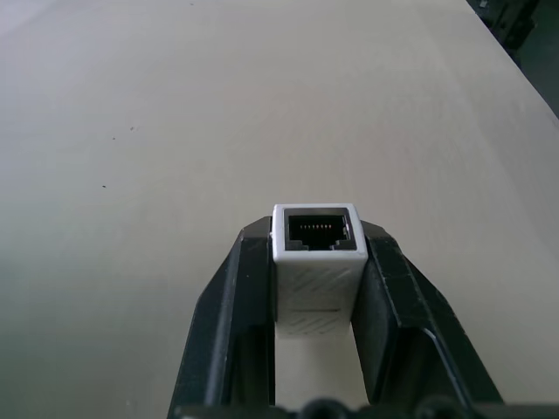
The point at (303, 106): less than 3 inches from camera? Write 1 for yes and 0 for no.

0

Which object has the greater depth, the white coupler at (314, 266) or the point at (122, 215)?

The point at (122, 215).

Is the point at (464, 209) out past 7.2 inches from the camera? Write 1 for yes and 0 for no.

0

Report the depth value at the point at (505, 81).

8.1 inches.

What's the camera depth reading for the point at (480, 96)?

7.5 inches.

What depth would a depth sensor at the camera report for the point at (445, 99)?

7.3 inches.

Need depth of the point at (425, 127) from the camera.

6.6 inches.

